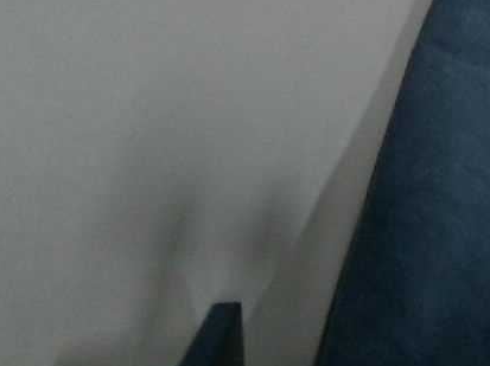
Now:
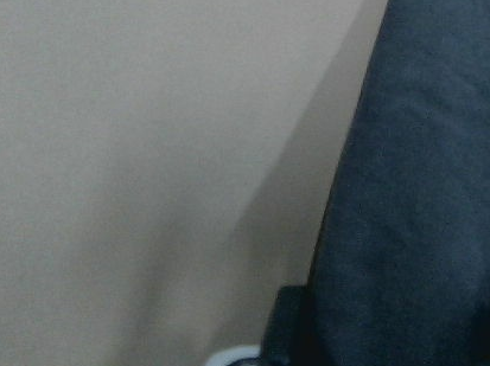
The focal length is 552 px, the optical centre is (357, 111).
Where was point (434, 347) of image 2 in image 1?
out of view
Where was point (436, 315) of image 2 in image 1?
out of view
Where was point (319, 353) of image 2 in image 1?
out of view
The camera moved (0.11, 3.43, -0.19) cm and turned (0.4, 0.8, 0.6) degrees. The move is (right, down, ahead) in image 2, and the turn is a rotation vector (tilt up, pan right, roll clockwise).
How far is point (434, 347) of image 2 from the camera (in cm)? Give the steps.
Match in image 1: out of view, so can't triangulate
Depth by eye ~ 15.1 cm
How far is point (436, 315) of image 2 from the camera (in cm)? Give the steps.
Match in image 1: out of view, so can't triangulate
Depth by eye ~ 15.4 cm
